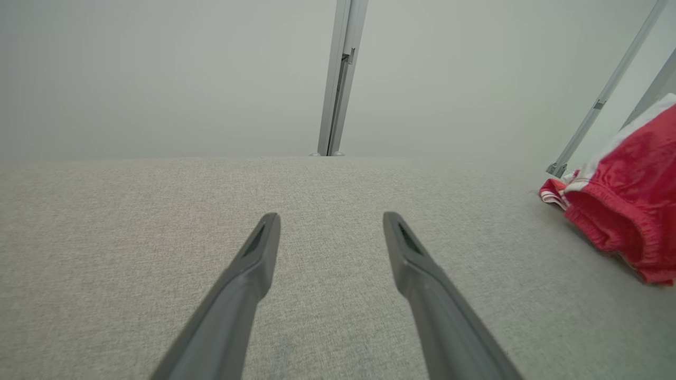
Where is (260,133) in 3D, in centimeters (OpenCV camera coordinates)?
(-17.6, -11.9, 61.2)

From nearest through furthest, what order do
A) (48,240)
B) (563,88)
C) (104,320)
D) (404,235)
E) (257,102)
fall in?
(404,235) < (104,320) < (48,240) < (257,102) < (563,88)

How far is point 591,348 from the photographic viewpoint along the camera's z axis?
18.3 centimetres

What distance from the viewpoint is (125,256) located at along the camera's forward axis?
0.186 meters

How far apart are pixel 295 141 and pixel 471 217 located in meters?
0.460

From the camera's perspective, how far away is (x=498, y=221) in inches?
11.84

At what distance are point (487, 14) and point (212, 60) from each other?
2.103 feet

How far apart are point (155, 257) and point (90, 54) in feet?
1.547

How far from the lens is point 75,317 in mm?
144

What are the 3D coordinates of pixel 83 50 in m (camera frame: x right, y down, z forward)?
(-0.432, -0.230, 0.423)

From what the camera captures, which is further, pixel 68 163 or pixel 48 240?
pixel 68 163

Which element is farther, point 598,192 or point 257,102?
point 257,102

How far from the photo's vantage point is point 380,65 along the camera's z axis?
0.622 metres

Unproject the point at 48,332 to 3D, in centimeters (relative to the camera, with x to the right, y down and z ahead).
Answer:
(-16.1, 8.3, 13.5)

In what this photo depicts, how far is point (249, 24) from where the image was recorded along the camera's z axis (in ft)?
1.601

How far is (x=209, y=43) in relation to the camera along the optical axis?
0.485 metres

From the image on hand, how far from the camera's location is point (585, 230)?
308 mm

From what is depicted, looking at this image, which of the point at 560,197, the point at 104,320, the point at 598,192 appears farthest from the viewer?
the point at 560,197

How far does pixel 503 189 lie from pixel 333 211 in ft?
0.937

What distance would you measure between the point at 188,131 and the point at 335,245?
1.600 ft

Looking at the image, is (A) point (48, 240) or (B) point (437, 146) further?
(B) point (437, 146)

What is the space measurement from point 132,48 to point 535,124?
3.594 feet

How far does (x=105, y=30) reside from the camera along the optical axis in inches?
16.57
